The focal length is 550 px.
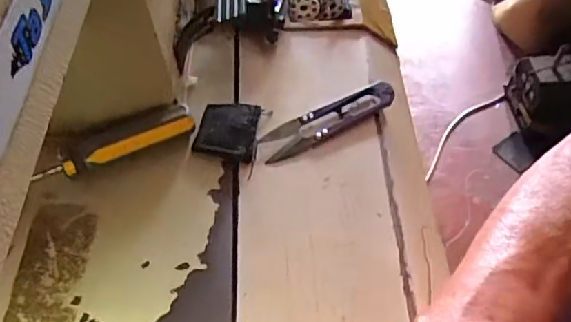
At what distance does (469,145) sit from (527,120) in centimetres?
14.5

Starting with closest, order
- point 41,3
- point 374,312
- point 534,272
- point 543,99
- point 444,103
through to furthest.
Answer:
point 41,3 < point 534,272 < point 374,312 < point 543,99 < point 444,103

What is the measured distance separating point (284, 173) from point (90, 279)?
0.420ft

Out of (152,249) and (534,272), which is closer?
(534,272)

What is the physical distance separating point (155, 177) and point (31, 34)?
0.634 ft

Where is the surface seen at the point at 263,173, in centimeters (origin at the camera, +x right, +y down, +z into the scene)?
(-1.4, 0.8, 34.9)

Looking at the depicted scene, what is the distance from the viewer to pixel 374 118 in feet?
1.217

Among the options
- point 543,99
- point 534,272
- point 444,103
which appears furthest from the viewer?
point 444,103

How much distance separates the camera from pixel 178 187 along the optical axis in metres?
0.346

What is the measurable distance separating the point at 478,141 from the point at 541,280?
1131mm

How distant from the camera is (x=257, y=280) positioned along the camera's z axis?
306mm

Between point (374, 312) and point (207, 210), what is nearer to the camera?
point (374, 312)

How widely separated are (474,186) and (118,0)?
108.3 cm

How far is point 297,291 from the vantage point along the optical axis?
30.2 centimetres

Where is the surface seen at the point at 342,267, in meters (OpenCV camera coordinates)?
(0.032, 0.059, 0.311)

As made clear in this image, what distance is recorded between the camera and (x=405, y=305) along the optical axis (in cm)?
29.7

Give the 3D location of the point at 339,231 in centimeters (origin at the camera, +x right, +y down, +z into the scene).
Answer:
(3.2, 4.1, 32.4)

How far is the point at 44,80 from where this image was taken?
0.171m

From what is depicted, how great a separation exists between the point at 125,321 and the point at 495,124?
1230 millimetres

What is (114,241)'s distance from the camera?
0.321 m

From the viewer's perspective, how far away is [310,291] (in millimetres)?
302

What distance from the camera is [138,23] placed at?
12.37 inches

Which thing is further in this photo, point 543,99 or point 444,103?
point 444,103
